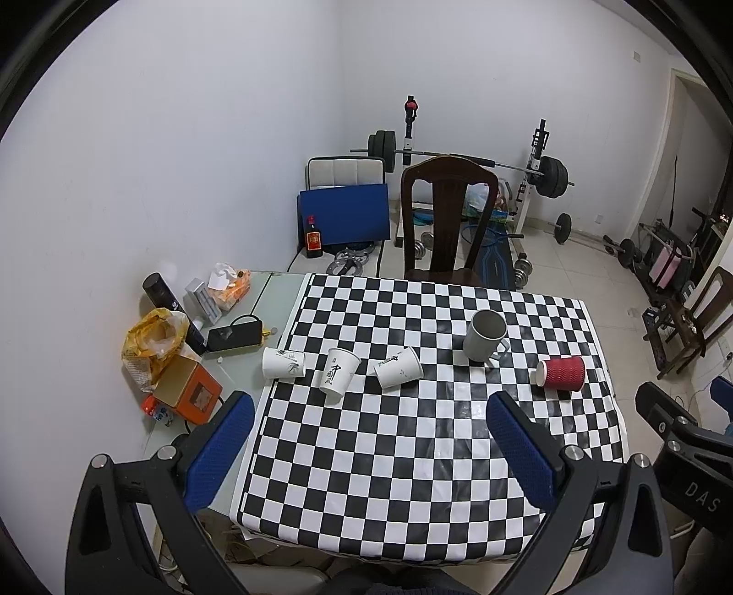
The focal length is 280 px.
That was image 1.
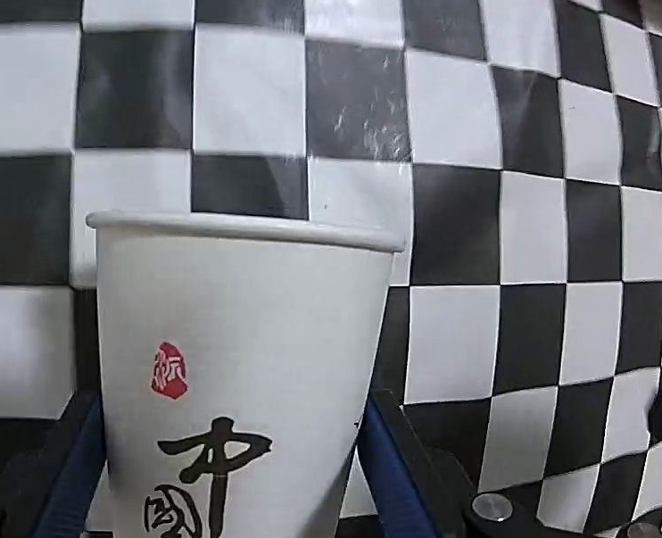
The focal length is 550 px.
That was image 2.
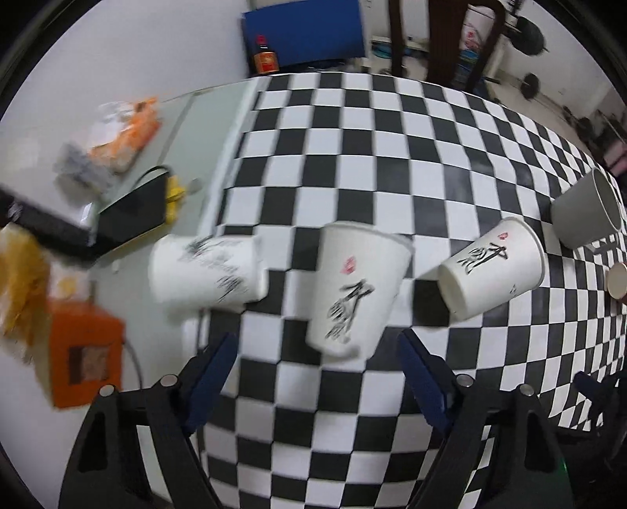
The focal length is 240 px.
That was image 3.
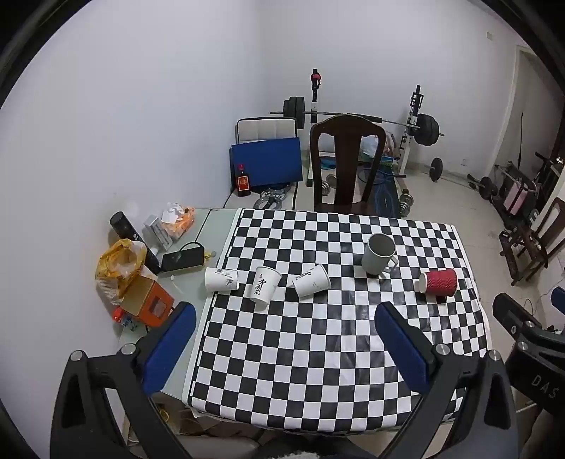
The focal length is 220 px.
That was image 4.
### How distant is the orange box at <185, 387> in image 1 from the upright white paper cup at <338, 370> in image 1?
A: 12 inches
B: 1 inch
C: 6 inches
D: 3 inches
A: 12 inches

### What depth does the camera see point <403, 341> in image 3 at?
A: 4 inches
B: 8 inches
A: 4 inches

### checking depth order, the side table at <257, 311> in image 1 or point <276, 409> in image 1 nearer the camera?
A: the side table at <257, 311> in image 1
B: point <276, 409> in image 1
B: point <276, 409> in image 1

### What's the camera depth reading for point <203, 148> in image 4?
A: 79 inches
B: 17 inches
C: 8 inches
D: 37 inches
D: 37 inches

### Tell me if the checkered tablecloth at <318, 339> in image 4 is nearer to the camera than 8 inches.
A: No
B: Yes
A: No

